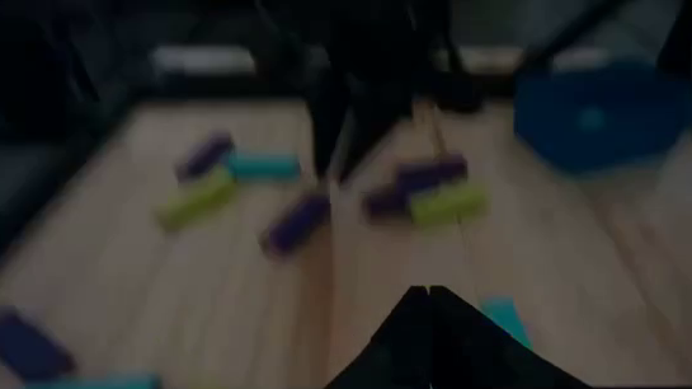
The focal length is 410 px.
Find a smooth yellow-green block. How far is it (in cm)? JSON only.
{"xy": [457, 201], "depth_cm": 38.7}
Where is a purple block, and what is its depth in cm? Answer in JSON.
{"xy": [26, 350], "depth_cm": 26.3}
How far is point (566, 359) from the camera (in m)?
0.28
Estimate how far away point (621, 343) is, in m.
0.29
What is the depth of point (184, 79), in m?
0.56
